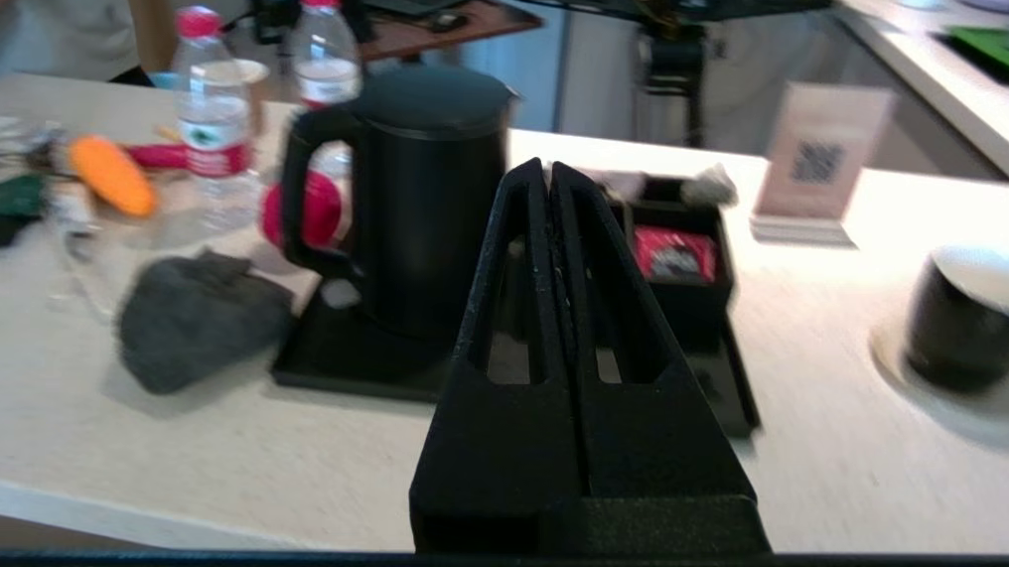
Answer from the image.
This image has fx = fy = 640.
<question>In top-left-origin pixel coordinates, would checking whether the y of the matte black kettle is below the y of the black cup numerically return true?</question>
<answer>Yes</answer>
<question>If you cut out the matte black kettle and the black cup and pasted them in a row keeping their left-to-right order, which would be leftmost, the black cup or the matte black kettle?</question>
<answer>The matte black kettle</answer>
<question>If the image were cropped to keep only x < width / 2, would the black cup be cut out?</question>
<answer>Yes</answer>
